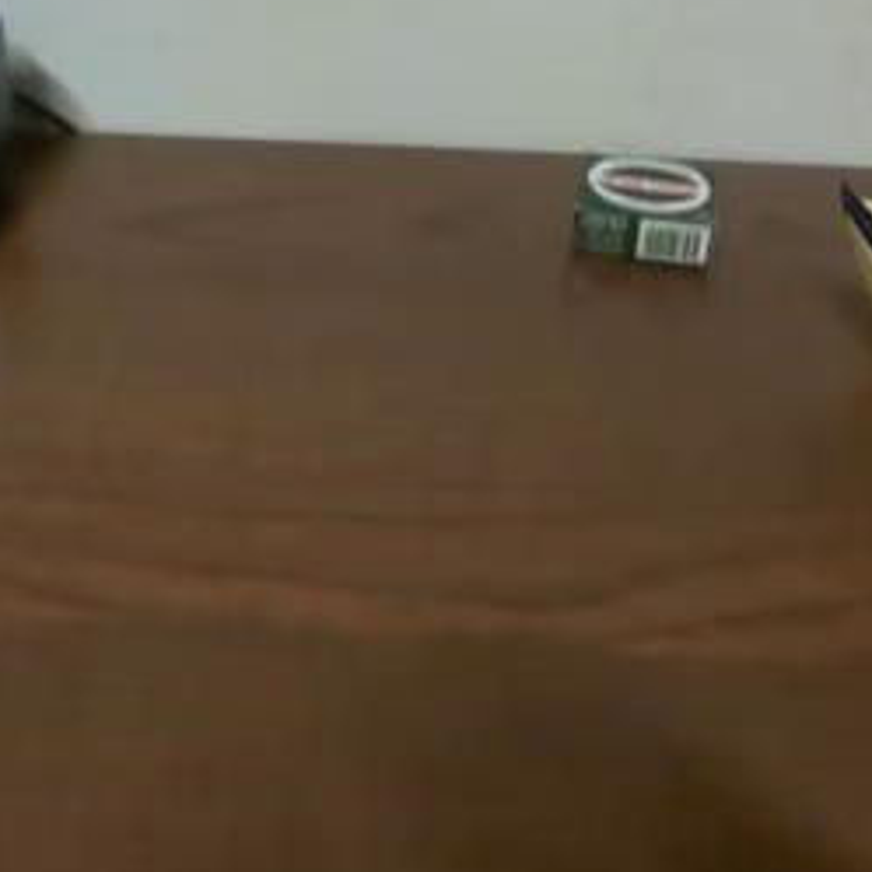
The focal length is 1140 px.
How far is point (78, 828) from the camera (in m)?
0.266
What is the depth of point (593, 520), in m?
0.365
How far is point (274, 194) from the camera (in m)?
0.565
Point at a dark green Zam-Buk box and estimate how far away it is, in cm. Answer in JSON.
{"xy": [646, 218], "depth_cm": 50.6}
